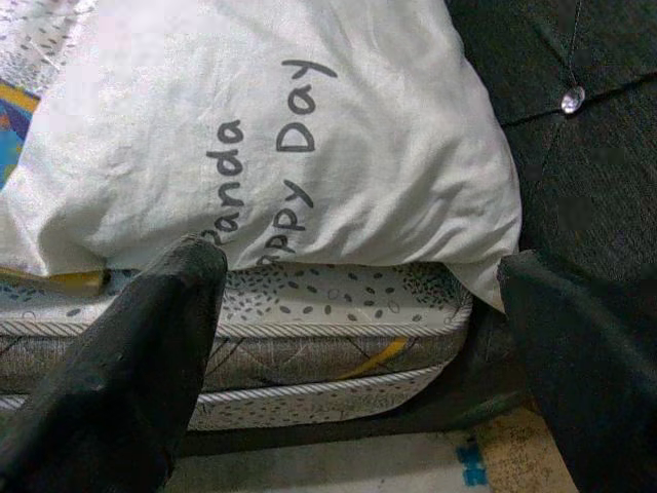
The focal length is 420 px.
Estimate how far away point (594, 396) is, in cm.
6.7
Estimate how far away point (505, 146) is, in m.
0.276
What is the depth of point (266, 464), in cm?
64.1
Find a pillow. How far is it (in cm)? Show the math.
Pixel: (291, 130)
Opposite edges: (32, 123), (510, 157)
Size in the image = √((510 - 32)² + (157 - 123)²) = 479 px
True size ≈ 31.9 cm
Distance from the camera = focal length · true size / size in the image = 420 · 31.9 / 479 = 28.0 cm
